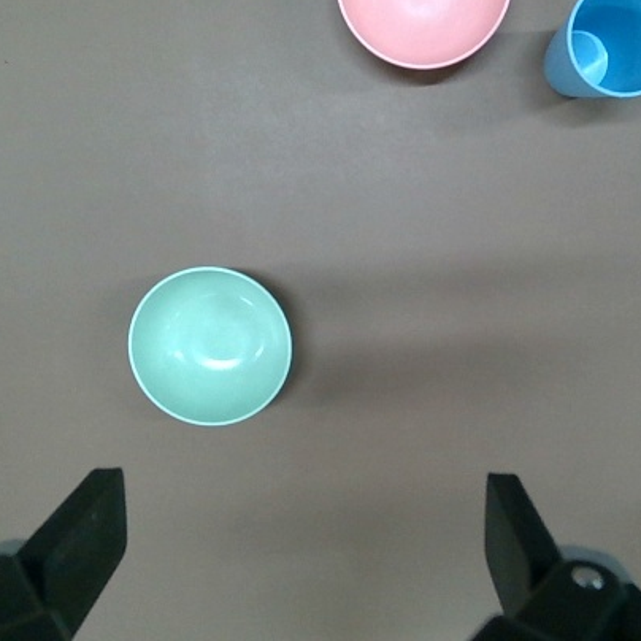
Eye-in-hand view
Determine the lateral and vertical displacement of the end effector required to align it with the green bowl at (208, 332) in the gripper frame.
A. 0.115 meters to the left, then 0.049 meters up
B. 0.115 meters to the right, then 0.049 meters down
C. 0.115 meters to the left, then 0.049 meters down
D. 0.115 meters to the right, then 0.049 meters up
C

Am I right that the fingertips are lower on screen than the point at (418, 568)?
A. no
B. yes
A

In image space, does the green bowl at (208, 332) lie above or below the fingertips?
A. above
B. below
A

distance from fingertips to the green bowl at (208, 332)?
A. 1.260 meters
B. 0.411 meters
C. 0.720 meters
B

